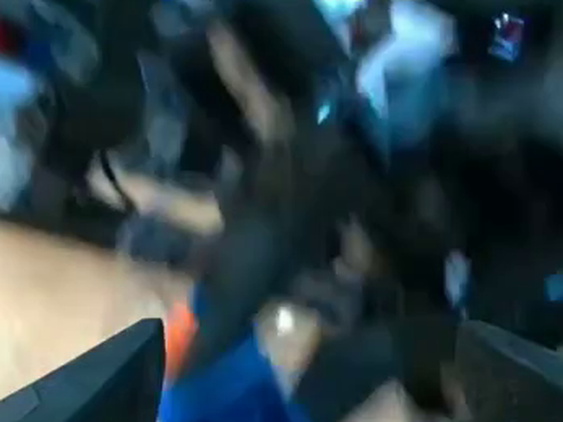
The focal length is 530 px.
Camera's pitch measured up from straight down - 67 deg
